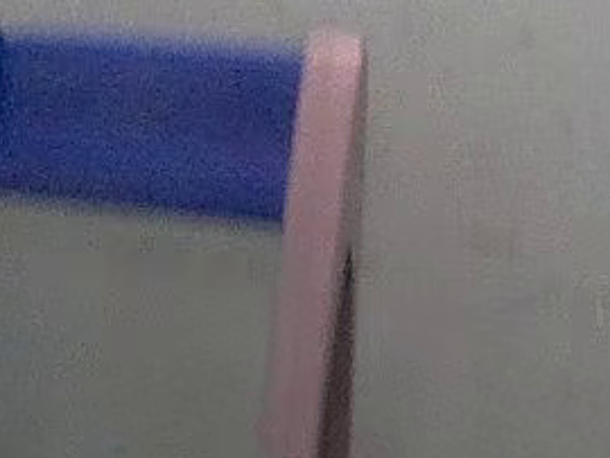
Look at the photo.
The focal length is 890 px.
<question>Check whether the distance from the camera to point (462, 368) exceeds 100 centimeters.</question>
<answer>No</answer>
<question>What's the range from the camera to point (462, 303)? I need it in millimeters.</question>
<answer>About 455 millimeters.</answer>
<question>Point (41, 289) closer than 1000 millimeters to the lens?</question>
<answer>Yes</answer>
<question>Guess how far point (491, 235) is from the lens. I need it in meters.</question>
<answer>0.447 meters.</answer>
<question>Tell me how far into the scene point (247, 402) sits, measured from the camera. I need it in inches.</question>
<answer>Maybe 19.2 inches.</answer>
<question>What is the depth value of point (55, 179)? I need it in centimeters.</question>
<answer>Point (55, 179) sits about 35.3 centimeters away.</answer>
